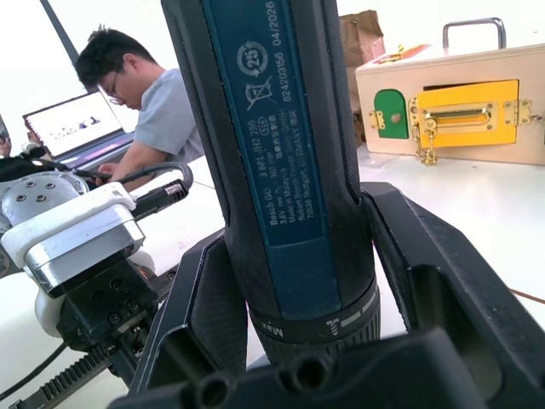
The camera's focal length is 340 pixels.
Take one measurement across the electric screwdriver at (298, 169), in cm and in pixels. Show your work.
Physical size ≈ 3.0 cm
Edges: (215, 182), (356, 161)
Size in pixels = sqrt((356 - 215)^2 + (182 - 161)^2) = 143 px
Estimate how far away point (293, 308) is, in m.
0.078
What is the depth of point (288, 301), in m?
0.077
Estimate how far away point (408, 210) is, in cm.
6.8
